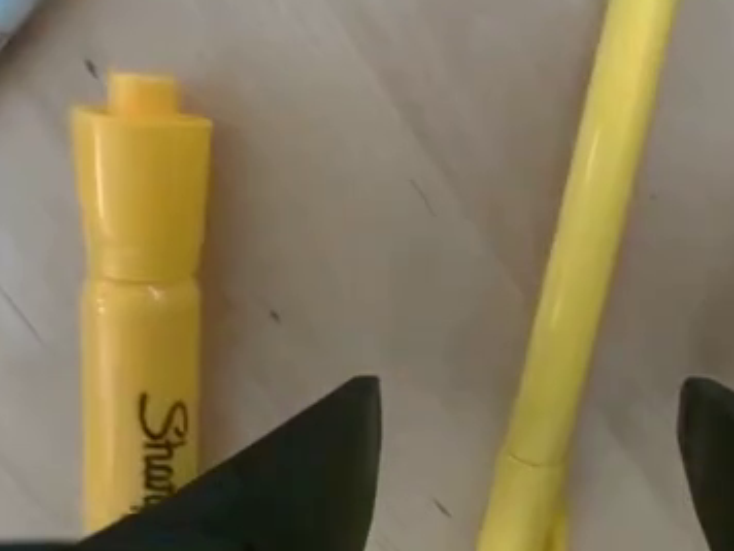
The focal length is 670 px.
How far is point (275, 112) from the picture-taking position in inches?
4.07

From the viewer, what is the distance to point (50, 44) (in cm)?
10.7

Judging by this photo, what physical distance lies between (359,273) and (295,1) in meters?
0.041

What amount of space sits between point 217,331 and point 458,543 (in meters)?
0.056

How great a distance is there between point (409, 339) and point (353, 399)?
20mm

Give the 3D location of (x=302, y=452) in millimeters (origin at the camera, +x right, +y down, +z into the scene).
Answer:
(-7, 20, 75)

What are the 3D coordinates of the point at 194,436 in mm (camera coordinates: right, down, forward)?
(-27, 26, 112)

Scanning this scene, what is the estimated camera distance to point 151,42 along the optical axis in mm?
105

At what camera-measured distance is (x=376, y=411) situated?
9.5cm

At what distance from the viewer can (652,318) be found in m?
0.100

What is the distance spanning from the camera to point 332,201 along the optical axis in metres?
0.105

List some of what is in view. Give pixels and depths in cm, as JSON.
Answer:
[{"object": "fatter yellow highlighter", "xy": [141, 329], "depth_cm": 10.1}, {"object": "thin yellow pen", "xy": [568, 329], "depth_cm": 9.7}]

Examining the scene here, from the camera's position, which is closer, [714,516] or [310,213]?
[714,516]

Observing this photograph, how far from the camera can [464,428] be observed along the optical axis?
11.0cm

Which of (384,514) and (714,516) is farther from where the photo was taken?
(384,514)

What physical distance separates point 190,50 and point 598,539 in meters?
0.103

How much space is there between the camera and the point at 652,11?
8.6cm
